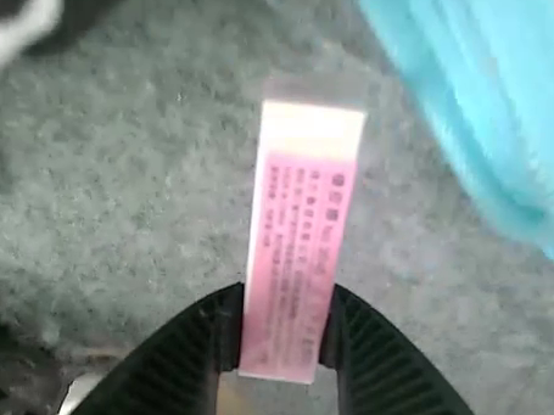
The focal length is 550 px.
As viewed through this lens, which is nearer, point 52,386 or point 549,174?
point 549,174

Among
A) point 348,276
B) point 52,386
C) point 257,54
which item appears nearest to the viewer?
point 257,54

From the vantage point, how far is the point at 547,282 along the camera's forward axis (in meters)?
0.202

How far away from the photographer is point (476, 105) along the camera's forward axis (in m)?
0.170

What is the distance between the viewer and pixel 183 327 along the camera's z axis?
0.362 ft

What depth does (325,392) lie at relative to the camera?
0.245 m

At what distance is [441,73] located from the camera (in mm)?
166

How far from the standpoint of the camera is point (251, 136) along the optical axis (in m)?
0.186

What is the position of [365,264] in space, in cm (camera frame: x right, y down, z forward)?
(3.4, 2.2, 20.7)

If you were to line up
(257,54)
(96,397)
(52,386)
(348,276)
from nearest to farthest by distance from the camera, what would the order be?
(96,397) → (257,54) → (348,276) → (52,386)

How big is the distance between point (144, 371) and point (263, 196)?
0.129ft

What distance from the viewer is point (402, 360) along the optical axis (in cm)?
10.4

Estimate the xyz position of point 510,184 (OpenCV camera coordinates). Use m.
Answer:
(0.080, -0.008, 0.183)

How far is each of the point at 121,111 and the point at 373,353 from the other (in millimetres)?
122

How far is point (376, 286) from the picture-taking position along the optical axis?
0.212 meters

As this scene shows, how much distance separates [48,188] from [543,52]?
17.2cm

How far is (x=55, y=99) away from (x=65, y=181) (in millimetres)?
31

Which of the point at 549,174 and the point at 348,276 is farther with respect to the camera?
the point at 348,276

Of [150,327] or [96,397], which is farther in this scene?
[150,327]

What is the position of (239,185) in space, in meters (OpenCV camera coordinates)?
(-0.013, -0.008, 0.196)

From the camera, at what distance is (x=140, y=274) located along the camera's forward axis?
222 mm

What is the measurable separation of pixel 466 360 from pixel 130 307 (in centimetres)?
14.2

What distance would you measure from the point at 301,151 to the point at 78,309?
164mm
